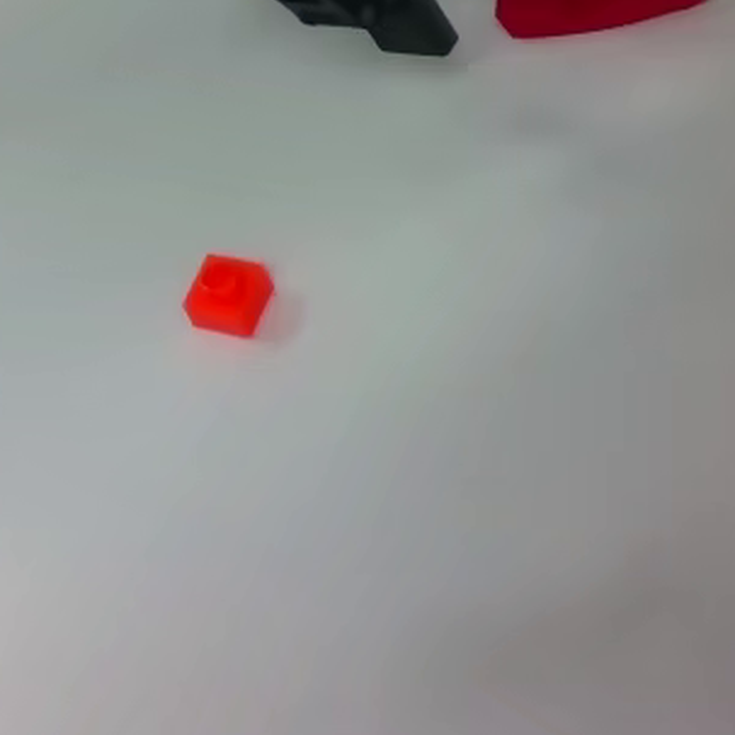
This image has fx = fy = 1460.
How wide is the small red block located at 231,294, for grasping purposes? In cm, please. 1.8
